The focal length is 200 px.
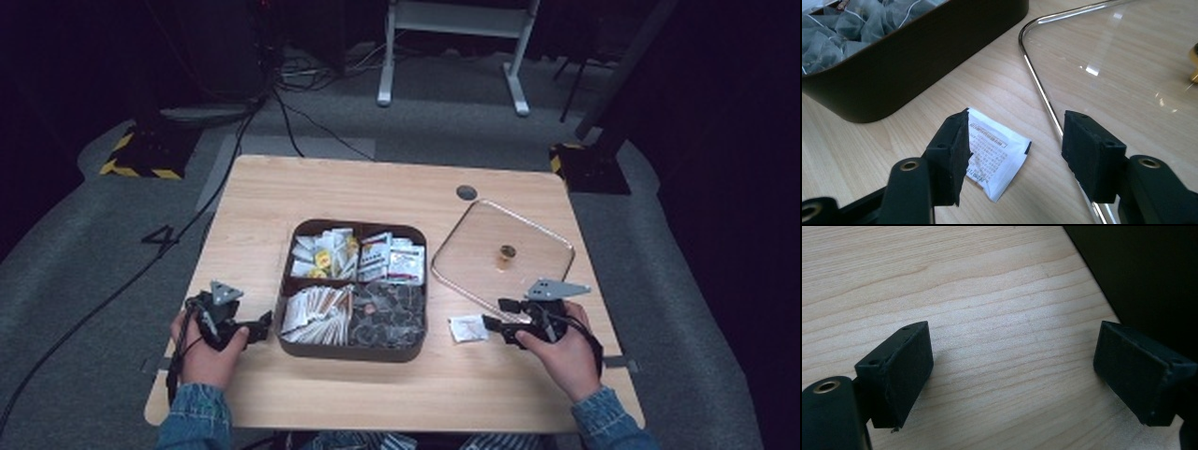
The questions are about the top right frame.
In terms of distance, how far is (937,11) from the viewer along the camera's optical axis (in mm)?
161

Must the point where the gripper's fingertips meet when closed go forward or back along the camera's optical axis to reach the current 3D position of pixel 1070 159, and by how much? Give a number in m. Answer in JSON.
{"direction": "back", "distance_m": 0.021}

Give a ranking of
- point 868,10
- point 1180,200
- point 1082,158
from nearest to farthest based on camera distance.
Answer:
point 1180,200, point 1082,158, point 868,10

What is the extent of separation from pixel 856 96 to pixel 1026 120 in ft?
0.45

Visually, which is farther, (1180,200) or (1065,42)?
(1065,42)

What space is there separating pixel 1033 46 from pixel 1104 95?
8.7 cm

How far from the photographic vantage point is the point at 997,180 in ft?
0.46

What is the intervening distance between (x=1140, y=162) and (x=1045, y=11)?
22.9 centimetres

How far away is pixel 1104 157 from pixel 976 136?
0.10 m

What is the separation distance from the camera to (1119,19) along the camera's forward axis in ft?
0.73

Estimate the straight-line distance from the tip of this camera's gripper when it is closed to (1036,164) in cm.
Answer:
4.9

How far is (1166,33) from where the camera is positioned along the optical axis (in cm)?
20.2

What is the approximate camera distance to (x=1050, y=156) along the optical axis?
0.15 meters

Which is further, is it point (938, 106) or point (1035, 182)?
point (938, 106)

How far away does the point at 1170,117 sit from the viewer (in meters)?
0.15

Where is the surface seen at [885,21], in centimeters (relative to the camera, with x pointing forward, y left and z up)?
(17.9, 10.1, 8.2)

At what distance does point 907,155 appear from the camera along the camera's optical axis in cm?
16.3

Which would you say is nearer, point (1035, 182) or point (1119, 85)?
point (1035, 182)

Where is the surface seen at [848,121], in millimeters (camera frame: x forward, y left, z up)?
(185, 138, -8)

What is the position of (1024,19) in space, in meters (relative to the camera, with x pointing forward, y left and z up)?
(0.242, -0.031, 0.112)

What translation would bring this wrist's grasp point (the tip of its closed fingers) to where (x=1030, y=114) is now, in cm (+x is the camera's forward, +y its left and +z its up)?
(5.8, -1.7, 0.7)

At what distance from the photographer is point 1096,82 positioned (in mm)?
179

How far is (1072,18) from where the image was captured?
232mm

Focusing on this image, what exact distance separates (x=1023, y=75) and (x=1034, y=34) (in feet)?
0.20

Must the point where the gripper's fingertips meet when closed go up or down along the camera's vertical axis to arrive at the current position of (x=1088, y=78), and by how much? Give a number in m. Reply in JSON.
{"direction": "up", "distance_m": 0.039}

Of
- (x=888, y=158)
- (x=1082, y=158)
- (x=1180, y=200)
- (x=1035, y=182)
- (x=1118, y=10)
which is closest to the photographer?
(x=1180, y=200)

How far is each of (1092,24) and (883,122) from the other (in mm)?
237
